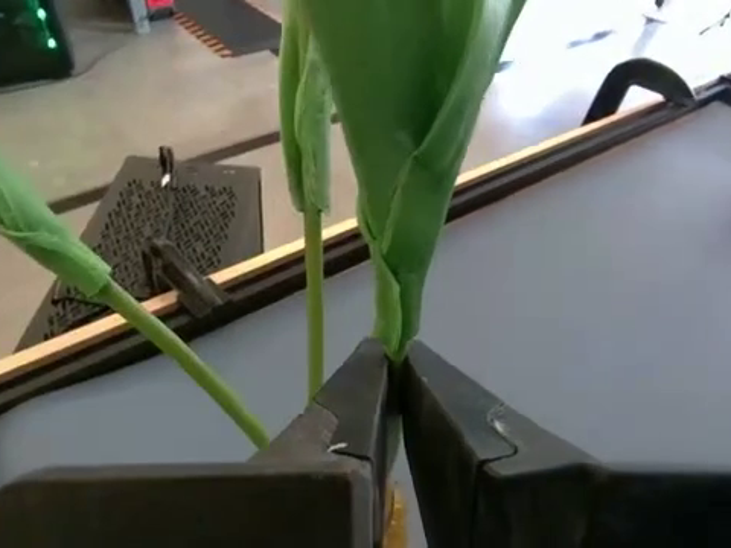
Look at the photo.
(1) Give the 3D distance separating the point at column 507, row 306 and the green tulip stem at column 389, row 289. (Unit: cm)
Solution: 29.7
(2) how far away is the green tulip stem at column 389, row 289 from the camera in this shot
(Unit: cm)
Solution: 9.5
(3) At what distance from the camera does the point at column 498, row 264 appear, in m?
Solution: 0.403
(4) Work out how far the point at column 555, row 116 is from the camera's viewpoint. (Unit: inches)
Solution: 92.3
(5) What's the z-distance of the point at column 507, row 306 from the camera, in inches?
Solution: 14.7
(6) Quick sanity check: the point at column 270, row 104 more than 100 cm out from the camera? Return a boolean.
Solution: True
